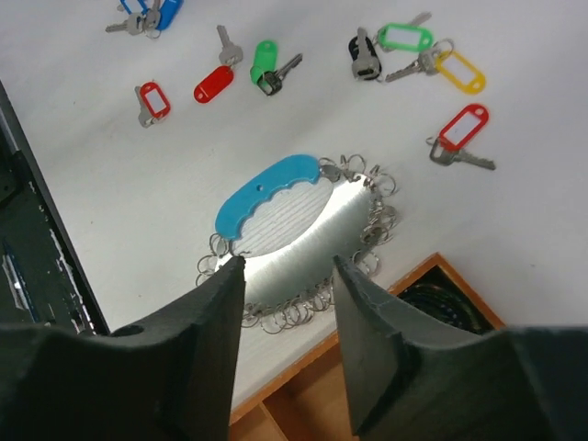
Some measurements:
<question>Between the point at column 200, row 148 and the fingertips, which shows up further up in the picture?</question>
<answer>The point at column 200, row 148</answer>
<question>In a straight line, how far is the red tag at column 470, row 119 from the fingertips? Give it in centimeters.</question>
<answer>Around 24.0 cm</answer>
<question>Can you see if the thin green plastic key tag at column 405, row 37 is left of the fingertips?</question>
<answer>No</answer>
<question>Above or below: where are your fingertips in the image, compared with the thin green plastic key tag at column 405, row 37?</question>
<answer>Below</answer>
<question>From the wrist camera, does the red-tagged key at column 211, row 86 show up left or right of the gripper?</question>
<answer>Left</answer>
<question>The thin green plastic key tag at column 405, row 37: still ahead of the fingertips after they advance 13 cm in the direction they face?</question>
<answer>Yes</answer>
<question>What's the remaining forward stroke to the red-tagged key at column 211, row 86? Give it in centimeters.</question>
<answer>Around 26.1 cm</answer>
